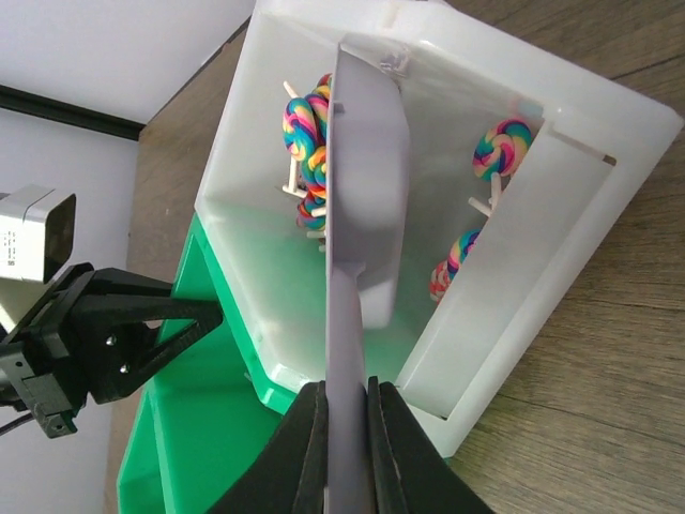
Is the camera more than 0.08 m away from the spot at column 598, row 485?
[A] No [B] Yes
-> [B] Yes
Identify the one closer to the camera: the spot at column 309, row 347 or the spot at column 155, row 420.
[A] the spot at column 309, row 347 [B] the spot at column 155, row 420
-> [A] the spot at column 309, row 347
Quick one: depth of the spot at column 481, row 398?
[A] 0.20 m [B] 0.30 m [C] 0.09 m [D] 0.13 m
-> [D] 0.13 m
Say whether the spot at column 294, row 17 sits closer to the lens than the spot at column 477, row 377 does.
[A] Yes [B] No
-> [B] No
Camera-to-spot at column 461, row 199 range?
[A] 0.19 m [B] 0.31 m [C] 0.12 m
-> [A] 0.19 m
Please give distance of the spot at column 309, row 347 from the spot at column 461, row 199.
[A] 0.25 m [B] 0.10 m [C] 0.06 m [D] 0.16 m
-> [B] 0.10 m
The spot at column 598, row 485 is how far from the spot at column 155, row 420?
[A] 0.35 m [B] 0.23 m
-> [B] 0.23 m
